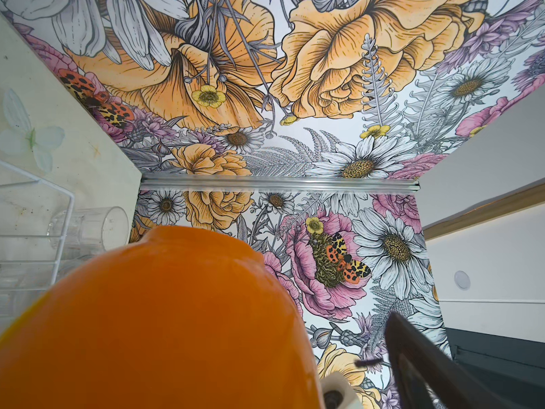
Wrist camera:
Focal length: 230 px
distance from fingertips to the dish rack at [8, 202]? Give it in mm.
429
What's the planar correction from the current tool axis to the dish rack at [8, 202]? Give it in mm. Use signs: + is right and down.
[-362, 60]
